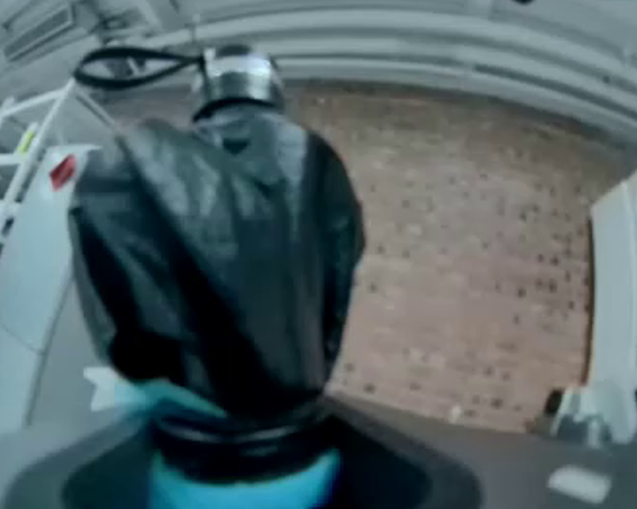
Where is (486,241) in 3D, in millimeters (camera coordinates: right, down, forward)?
(762, -55, 1310)

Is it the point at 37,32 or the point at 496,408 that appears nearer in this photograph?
the point at 496,408

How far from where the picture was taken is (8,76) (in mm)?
1650

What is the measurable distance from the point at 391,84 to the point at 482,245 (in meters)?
1.02

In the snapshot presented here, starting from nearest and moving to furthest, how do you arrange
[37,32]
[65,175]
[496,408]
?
1. [65,175]
2. [496,408]
3. [37,32]

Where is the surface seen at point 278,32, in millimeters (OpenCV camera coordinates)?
(-159, -1241, 1403)

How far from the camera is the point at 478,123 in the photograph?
1.48 metres

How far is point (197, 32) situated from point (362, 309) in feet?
5.71

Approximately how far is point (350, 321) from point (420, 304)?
30.5 centimetres

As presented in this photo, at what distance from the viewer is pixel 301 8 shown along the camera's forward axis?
150.4 centimetres

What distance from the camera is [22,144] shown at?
98.6cm

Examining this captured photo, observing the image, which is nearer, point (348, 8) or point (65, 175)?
point (65, 175)

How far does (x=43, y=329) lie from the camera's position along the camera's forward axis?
707 millimetres

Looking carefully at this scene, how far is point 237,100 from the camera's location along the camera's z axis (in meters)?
0.10

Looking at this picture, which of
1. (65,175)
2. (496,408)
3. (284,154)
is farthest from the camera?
(496,408)

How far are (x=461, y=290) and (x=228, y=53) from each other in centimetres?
135.1

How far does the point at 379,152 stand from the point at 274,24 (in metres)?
0.85

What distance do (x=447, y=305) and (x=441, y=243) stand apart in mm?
272

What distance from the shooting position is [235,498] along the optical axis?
0.204ft

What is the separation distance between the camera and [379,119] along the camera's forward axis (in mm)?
1542

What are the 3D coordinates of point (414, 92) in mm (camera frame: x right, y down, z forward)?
(579, -908, 1582)

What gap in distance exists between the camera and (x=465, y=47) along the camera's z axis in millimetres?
1337
